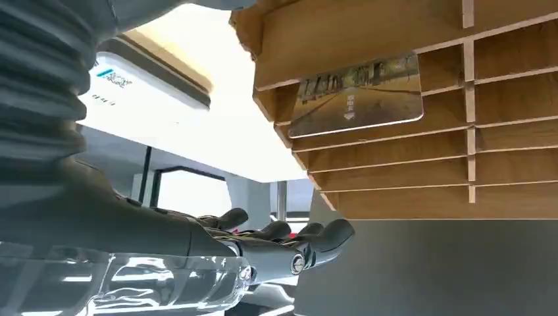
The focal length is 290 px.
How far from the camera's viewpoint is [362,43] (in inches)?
4.87

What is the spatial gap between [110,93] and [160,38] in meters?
0.078

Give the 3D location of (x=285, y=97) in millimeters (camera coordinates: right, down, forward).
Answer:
(4, -36, 167)

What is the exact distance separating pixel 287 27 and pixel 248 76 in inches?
5.01

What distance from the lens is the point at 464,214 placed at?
0.594ft

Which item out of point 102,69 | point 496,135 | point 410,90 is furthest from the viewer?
point 102,69

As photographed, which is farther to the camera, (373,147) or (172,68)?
(172,68)

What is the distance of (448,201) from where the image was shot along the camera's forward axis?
188mm

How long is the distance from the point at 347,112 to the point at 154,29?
0.181 m

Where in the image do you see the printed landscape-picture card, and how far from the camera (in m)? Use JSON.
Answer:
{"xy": [358, 97], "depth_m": 0.113}

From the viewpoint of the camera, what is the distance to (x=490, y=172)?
160 millimetres

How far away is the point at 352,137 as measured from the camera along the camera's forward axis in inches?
6.40

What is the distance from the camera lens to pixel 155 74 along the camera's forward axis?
0.242 m

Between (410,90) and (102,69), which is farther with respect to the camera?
(102,69)

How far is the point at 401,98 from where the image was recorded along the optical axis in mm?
103

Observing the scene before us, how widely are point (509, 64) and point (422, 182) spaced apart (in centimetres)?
8.3

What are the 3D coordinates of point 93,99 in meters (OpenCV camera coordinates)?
(-0.182, -0.059, 0.274)

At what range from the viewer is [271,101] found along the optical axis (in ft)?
0.534
